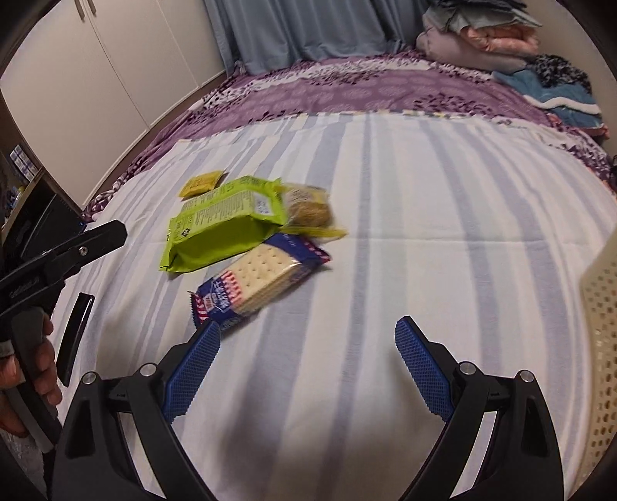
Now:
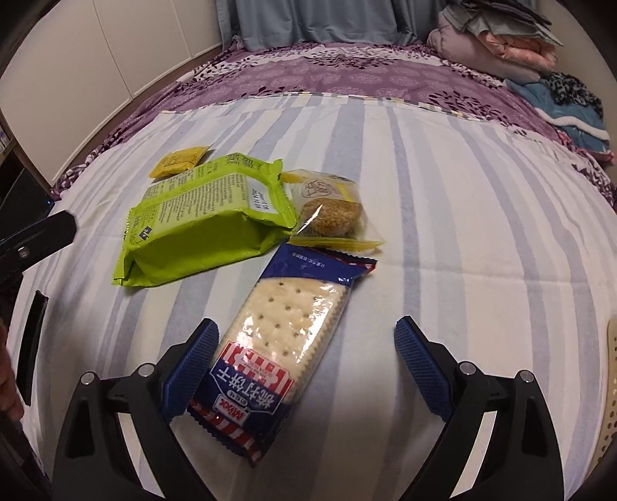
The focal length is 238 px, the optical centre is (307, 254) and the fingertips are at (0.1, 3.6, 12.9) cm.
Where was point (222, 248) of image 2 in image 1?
[239, 241]
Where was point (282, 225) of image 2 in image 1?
[277, 223]
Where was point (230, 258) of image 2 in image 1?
[245, 248]
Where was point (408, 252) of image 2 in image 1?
[361, 230]
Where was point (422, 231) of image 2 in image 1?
[373, 213]
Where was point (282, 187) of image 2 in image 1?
[278, 197]
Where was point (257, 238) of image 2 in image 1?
[261, 233]
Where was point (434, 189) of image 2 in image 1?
[388, 183]
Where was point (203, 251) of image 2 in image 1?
[226, 244]
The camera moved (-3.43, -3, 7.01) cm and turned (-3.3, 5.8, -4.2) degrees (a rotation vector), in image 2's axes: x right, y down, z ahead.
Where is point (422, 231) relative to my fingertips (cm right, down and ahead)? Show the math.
In image 1: (373, 213)
Lens distortion: too large to triangulate
Estimated depth: about 14.7 cm
Right of the camera: about 7.8 cm
Down from the camera: about -1.5 cm
From the fingertips = (right, down, depth) - fingertips = (7.8, -1.5, 14.7) - (0.1, 3.6, 12.9) = (7.7, -5.1, 1.8) cm
Between the fingers? no
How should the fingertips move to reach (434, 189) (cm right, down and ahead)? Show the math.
In image 1: (388, 183)
Lens distortion: too large to triangulate
Estimated depth: about 16.8 cm
Right of the camera: about 10.2 cm
Down from the camera: about -5.2 cm
From the fingertips = (right, down, depth) - fingertips = (10.2, -5.2, 16.8) - (0.1, 3.6, 12.9) = (10.1, -8.8, 3.9) cm
Between the fingers? no
